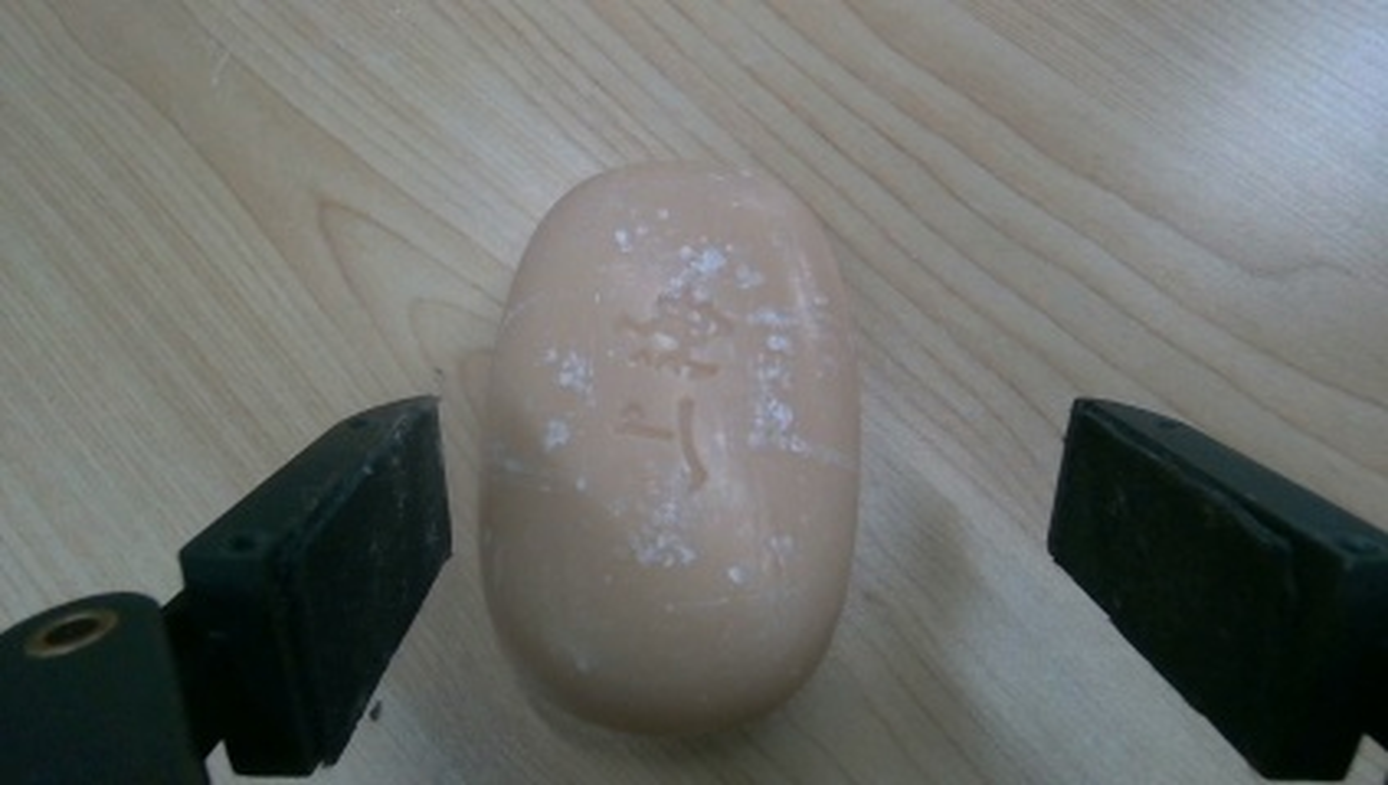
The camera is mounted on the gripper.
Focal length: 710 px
1. Looking at the picture, what's the actual width of the soap at (669, 443) (centimeters)?
I'd say 5.5 centimetres.
2. Please tell me how long the soap at (669, 443) is. [centimeters]
It's 8.6 centimetres long.
3. Give the depth of the soap at (669, 443) relative to the camera. [centimeters]
Somewhere near 9.8 centimetres.
